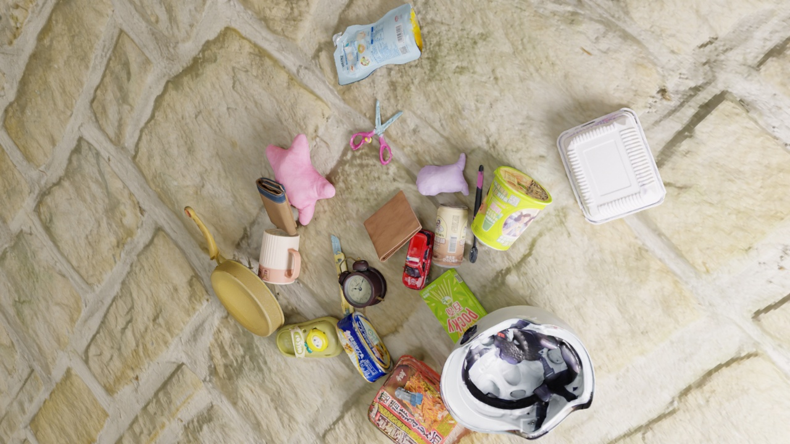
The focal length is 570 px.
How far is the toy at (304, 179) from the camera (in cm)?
121.3
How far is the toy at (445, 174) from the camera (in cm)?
108.4
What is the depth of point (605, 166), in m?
0.91
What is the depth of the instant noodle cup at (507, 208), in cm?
100.7
